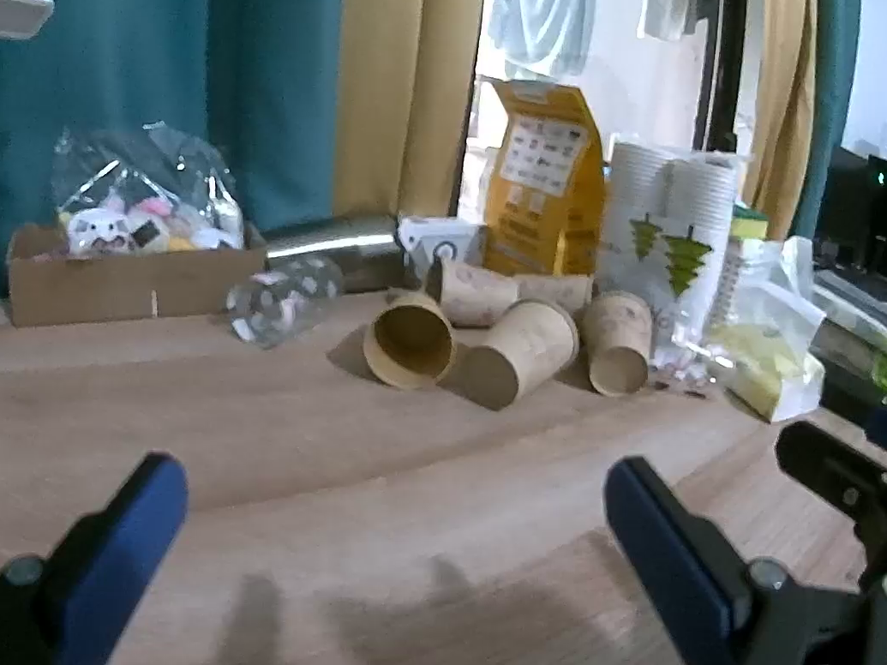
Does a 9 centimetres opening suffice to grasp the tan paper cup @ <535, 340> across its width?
yes

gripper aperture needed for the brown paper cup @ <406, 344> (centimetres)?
7.3 centimetres

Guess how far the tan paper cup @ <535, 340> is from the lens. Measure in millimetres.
398 millimetres

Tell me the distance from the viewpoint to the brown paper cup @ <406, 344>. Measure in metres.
0.446 metres

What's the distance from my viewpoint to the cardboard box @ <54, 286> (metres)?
0.410 metres

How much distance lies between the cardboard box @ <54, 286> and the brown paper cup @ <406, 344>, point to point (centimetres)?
32.7 centimetres

